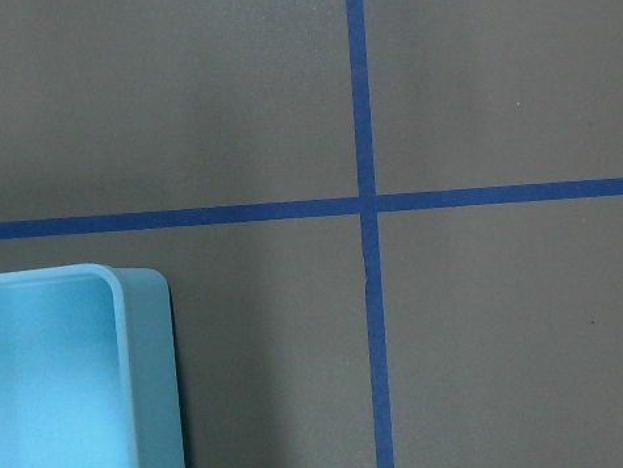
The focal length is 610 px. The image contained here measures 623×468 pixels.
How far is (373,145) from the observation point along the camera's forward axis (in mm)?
363

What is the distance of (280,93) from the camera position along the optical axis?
364 mm

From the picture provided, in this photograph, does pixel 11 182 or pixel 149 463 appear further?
pixel 11 182

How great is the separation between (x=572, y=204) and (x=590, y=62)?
8.7cm

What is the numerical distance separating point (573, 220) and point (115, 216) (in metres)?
0.276

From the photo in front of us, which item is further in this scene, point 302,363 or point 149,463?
point 302,363

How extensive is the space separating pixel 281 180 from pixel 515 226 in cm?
14.3

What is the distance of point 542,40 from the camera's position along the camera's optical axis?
1.174ft

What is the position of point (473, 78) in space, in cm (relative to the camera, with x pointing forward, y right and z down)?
(36.0, 9.8, -9.4)

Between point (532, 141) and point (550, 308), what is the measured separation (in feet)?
0.330

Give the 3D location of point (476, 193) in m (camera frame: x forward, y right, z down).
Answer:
(0.362, 0.099, -0.024)

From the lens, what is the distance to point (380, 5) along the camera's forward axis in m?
0.360

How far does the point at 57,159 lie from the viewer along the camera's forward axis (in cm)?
36.9

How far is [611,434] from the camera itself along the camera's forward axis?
36.2 centimetres

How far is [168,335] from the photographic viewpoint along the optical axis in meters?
0.351

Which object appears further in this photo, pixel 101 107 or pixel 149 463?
pixel 101 107

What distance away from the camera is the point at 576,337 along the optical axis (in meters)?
0.362

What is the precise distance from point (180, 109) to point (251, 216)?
0.078m

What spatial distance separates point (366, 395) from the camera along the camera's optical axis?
0.366 meters

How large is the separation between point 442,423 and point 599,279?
0.128 metres

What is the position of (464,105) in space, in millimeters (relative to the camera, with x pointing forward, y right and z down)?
(360, 92, -77)
